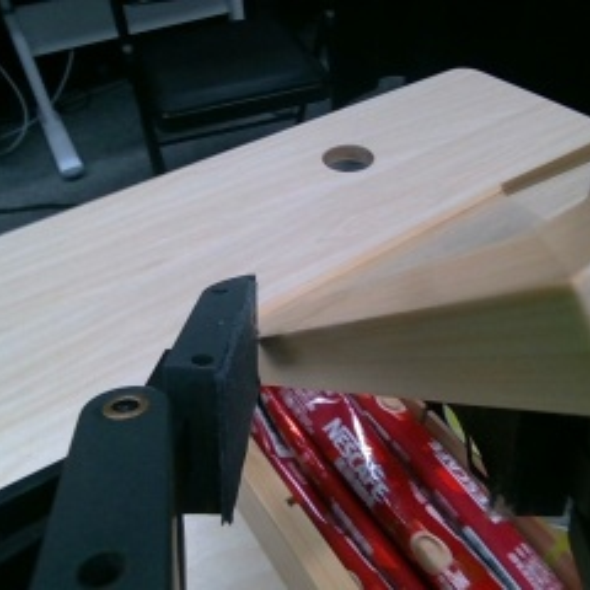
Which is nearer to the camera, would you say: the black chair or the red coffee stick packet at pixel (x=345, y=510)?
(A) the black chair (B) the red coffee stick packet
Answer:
B
